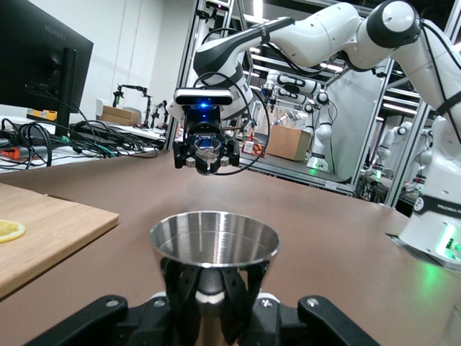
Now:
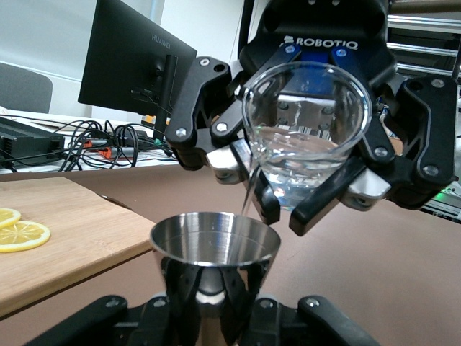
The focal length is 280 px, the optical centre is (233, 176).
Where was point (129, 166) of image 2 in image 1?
[44, 165]
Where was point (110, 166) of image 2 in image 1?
[25, 166]
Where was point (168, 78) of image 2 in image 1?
[69, 73]
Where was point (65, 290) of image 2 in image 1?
[60, 263]
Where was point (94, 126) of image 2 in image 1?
out of view
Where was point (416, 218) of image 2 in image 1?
[296, 189]
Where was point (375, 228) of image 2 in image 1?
[269, 199]
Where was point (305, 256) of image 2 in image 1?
hidden
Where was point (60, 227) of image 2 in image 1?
[27, 221]
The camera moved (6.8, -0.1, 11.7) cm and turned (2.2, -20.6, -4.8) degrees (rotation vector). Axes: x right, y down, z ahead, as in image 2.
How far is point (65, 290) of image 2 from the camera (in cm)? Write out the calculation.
Match in image 1: (60, 263)
Lens distortion: small
Corrected for the turn = (60, 263) rotated by (-2.2, 20.6, 4.8) degrees = (171, 253)
Disparity in x = 171 - 65 = 106 px
Pixels from centre = 171 - 233 = -62 px
Depth = (focal length * move right - pixels from centre * move ahead) / disparity = (280 * 6.8 - (-62) * 11.7) / 106 = (1904 - (-725.4)) / 106 = 2629.4 / 106 = 24.8 cm
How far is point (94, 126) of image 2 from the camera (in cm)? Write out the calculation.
Match in image 1: out of view, so can't triangulate
Depth: about 82.1 cm
